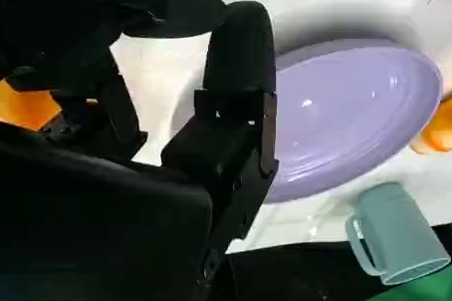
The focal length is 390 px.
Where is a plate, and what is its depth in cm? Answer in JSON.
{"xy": [349, 114], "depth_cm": 31.0}
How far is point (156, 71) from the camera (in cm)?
23.4
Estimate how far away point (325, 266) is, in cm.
87.4
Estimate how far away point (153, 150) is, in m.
0.296
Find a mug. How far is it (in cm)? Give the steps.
Location: (394, 233)
Edges: (362, 193), (416, 278)
Size in pixels = √((416 − 362)² + (278 − 193)²) = 101 px
True size ≈ 10.8 cm
Distance from the camera = focal length × true size / size in pixels = 390 × 10.8 / 101 = 41.7 cm
